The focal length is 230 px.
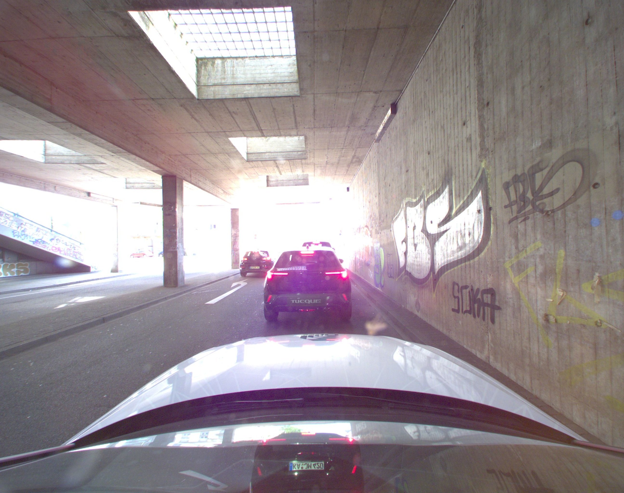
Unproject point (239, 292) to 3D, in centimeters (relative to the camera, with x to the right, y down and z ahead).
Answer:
(-259, 158, 786)

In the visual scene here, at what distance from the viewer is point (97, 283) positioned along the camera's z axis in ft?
36.3

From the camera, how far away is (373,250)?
8224 millimetres

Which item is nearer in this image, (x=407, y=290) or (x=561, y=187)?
(x=561, y=187)

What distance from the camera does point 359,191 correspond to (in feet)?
34.3

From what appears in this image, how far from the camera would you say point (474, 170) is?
9.75ft

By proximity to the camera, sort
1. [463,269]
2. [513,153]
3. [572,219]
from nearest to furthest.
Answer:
1. [572,219]
2. [513,153]
3. [463,269]

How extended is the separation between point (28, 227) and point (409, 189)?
1857 cm

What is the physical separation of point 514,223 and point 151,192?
16.3 m

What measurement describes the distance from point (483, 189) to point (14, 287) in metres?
16.9

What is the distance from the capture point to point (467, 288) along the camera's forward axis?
3.18 meters

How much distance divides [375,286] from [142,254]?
5067 cm

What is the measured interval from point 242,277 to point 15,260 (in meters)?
13.2

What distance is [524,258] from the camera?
2293 mm

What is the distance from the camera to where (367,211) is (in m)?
9.10

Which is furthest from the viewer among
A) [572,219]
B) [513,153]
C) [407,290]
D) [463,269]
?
[407,290]

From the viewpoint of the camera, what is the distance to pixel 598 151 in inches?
66.5

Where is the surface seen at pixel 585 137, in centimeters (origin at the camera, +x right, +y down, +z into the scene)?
(203, -80, 176)

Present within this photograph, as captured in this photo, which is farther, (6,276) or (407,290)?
(6,276)

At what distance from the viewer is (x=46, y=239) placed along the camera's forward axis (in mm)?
13007

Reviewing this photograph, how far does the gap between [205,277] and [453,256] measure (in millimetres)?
10816

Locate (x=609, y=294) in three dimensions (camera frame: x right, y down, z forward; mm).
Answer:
(2050, 339, 1632)

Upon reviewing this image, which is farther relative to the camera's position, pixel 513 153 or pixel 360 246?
pixel 360 246
